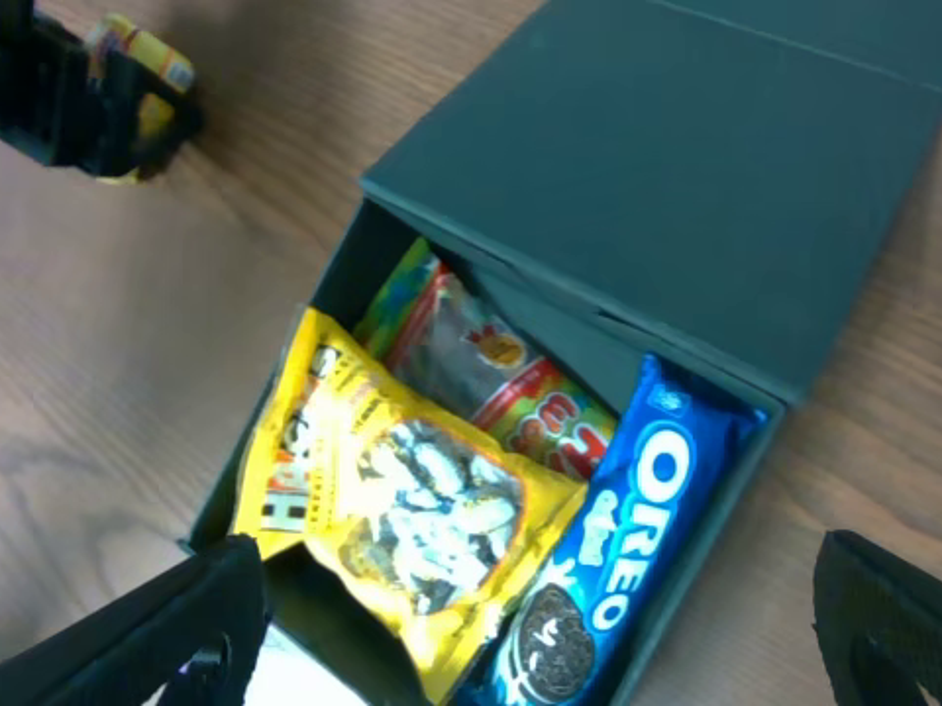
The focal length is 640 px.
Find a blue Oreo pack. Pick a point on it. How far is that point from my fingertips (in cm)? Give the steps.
Where the fingertips would meet: pixel (528, 584), depth ≈ 9.5 cm
Blue Oreo pack: pixel (685, 424), depth ≈ 26.4 cm
Ahead = object depth - fingertip depth = 26.4 - 9.5 = 16.9 cm
Right of the fingertips ≈ 6.5 cm
Down from the fingertips ≈ -0.4 cm
Total distance = sqrt(ahead^2 + right^2 + down^2) = sqrt(16.9^2 + 6.5^2 + (-0.4)^2) = 18.1 cm
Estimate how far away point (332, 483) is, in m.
0.281
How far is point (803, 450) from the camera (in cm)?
28.9
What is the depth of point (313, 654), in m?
0.259
